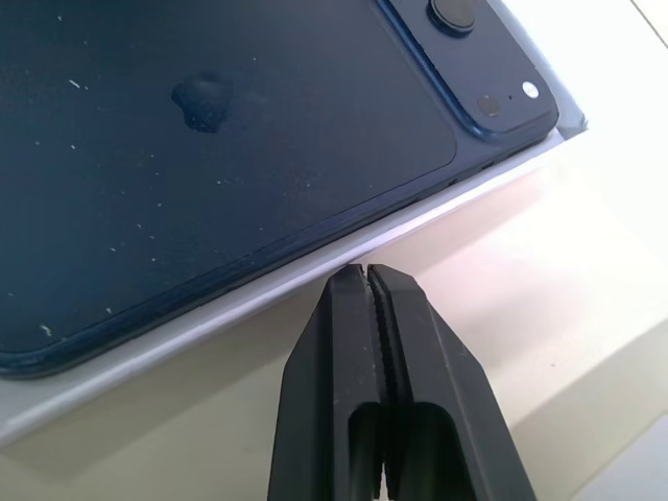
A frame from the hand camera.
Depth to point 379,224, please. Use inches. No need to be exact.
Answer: 4
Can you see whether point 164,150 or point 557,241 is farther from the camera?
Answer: point 557,241
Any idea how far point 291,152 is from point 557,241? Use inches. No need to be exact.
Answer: 4
